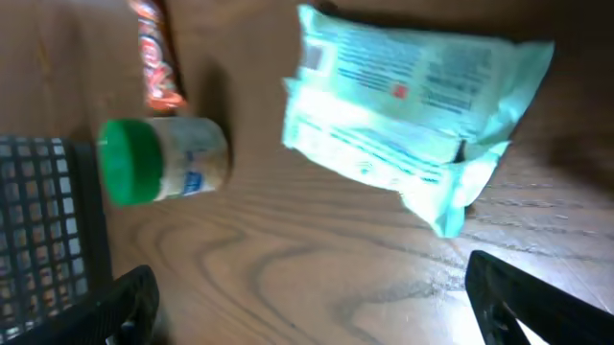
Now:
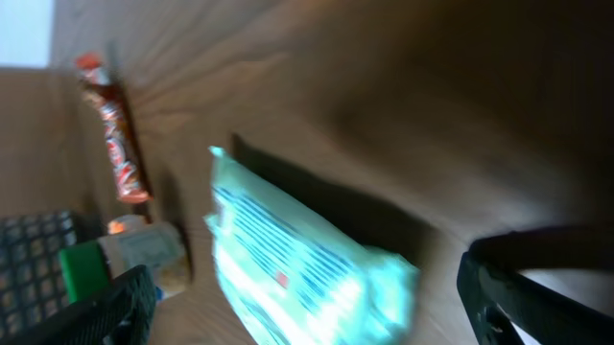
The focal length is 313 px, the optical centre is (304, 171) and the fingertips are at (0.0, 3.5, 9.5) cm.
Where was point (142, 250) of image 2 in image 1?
[190, 132]
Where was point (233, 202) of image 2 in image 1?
[337, 42]
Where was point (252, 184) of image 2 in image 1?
[359, 24]
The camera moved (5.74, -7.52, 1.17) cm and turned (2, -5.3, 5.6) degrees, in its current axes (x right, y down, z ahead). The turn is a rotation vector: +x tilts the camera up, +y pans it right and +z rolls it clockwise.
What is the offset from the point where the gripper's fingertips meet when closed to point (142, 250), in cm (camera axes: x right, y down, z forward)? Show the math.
Match in image 1: (190, 132)
Lens distortion: small
With the camera's turn undone = (190, 132) rotated by (-2, 5.3, -5.6) degrees = (219, 154)
Disparity in y = 154 - 250 = -96 px
Pixels from centre = 154 - 171 = -17 px
Depth = (focal length * move down - pixels from centre * move ahead) / disparity = (313 * (-7.52) - (-17) * 1.17) / (-96) = (-2353.76 - (-19.89)) / (-96) = -2333.87 / (-96) = 24.3 cm
Right of the camera = (x - centre x) * depth / focal length = (142 - 304) * 24.3 / 313 = -12.6 cm
Down from the camera = (y - centre y) * depth / focal length = (250 - 171) * 24.3 / 313 = 6.1 cm
From the fingertips = (right, down, depth) - fingertips = (-12.6, 6.1, 24.3) - (0.0, 3.5, 9.5) = (-12.6, 2.6, 14.8) cm
If I closed now, would that point be between the fingertips? no
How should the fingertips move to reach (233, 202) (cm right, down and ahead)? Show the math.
Match in image 1: (337, 42)
Lens distortion: small
With the camera's turn undone = (337, 42) rotated by (-2, 5.3, -5.6) degrees = (354, 49)
Disparity in y = 49 - 202 = -153 px
Pixels from centre = 49 - 171 = -122 px
Depth = (focal length * move down - pixels from centre * move ahead) / disparity = (313 * (-7.52) - (-122) * 1.17) / (-153) = (-2353.76 - (-142.74)) / (-153) = -2211.02 / (-153) = 14.5 cm
Right of the camera = (x - centre x) * depth / focal length = (233 - 304) * 14.5 / 313 = -3.3 cm
Down from the camera = (y - centre y) * depth / focal length = (202 - 171) * 14.5 / 313 = 1.4 cm
From the fingertips = (right, down, depth) - fingertips = (-3.3, 1.4, 14.5) - (0.0, 3.5, 9.5) = (-3.3, -2.1, 5.0) cm
If I closed now, would that point be between the fingertips? no
